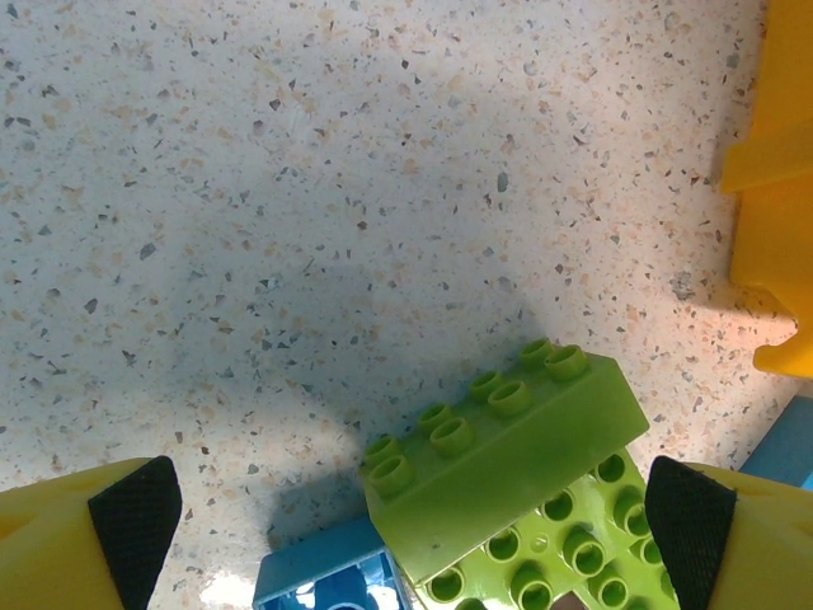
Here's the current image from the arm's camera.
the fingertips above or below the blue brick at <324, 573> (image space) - Above.
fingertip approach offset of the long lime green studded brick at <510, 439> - 1.4 cm.
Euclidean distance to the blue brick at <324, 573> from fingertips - 3.4 cm.
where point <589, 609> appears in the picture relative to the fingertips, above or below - Below.
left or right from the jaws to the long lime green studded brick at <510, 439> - Right.
